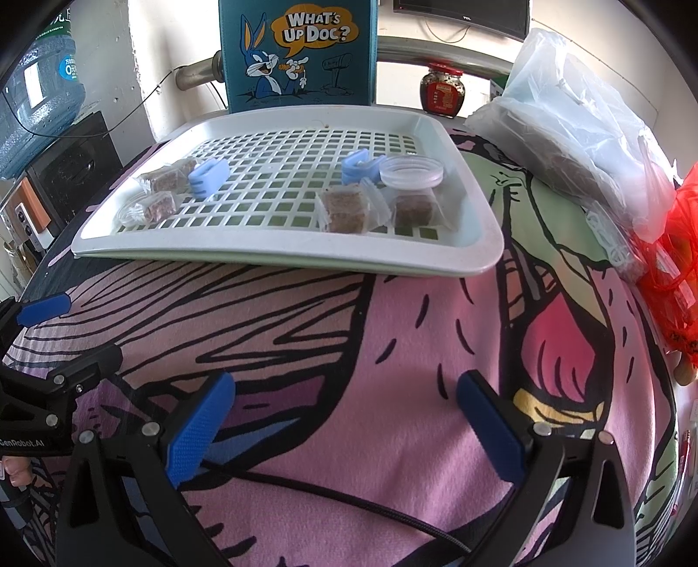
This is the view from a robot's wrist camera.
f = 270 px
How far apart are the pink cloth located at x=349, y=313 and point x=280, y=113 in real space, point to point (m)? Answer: Best guess: 0.273 metres.
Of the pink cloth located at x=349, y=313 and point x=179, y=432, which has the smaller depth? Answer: Point x=179, y=432 is closer to the camera.
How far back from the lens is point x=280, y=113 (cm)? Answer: It's roughly 26.2 centimetres from the lens.
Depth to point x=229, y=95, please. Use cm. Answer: 34.2 centimetres, roughly.
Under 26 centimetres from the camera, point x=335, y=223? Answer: Yes.
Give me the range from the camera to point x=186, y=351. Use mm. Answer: Looks like 120 millimetres.
